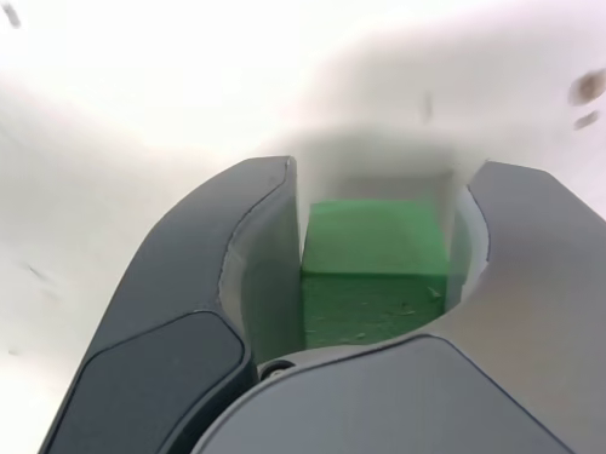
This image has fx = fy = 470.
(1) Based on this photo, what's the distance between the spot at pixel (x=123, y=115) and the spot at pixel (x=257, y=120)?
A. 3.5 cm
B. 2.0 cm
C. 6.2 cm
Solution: C
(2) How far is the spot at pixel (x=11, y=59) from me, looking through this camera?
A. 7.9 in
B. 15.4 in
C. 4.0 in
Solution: A
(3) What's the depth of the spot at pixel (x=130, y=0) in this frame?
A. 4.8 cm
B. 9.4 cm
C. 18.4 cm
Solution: C
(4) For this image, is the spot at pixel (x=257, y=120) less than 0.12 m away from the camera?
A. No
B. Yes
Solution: A
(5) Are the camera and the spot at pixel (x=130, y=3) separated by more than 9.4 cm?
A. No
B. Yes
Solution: B
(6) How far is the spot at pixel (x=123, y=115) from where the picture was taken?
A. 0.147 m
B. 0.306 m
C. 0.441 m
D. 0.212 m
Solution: D
